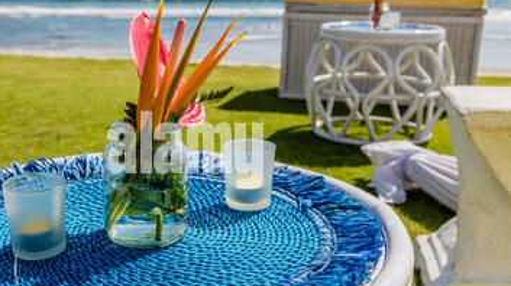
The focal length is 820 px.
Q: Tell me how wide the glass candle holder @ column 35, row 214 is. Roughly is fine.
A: To fit around the glass candle holder @ column 35, row 214, the fingers should spread 6 cm.
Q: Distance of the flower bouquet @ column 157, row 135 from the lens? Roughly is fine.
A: The distance from the camera to the flower bouquet @ column 157, row 135 comes out to 80 cm.
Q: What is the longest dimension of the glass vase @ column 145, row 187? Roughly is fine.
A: Taking its longest dimension, the glass vase @ column 145, row 187 measures about 11 cm.
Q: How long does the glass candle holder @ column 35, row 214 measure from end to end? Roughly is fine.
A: At full length, the glass candle holder @ column 35, row 214 measures close to 9 cm.
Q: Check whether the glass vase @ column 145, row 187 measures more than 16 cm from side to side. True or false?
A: False
